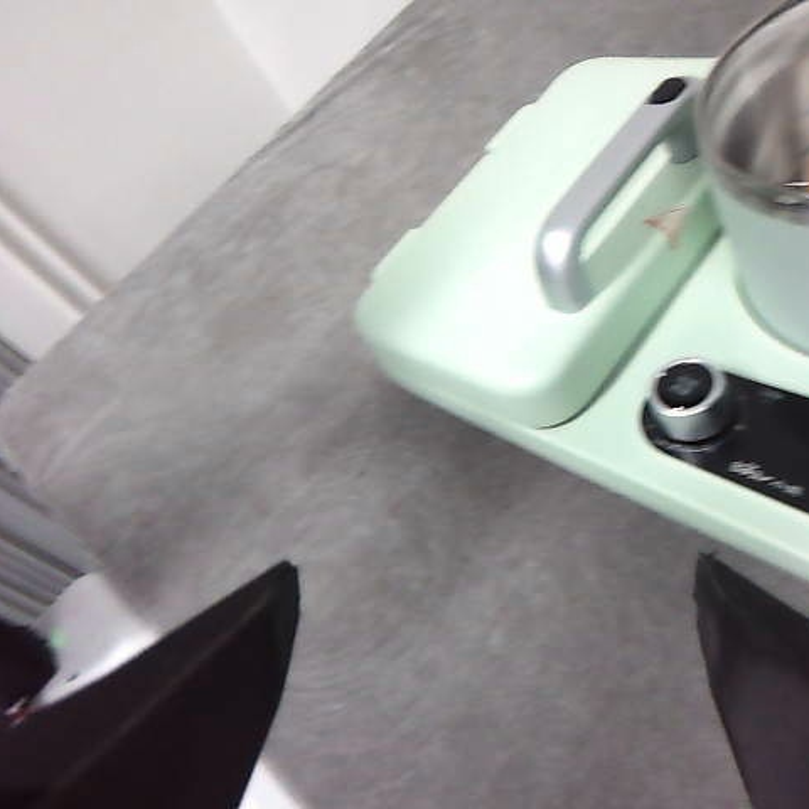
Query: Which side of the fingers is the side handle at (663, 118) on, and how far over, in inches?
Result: 3.1 in right
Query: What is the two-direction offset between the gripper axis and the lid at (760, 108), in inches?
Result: 4.4 in right, then 2.8 in up
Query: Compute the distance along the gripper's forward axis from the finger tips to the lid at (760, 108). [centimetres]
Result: 23.8 cm
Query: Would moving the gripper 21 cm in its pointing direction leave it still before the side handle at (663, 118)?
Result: yes
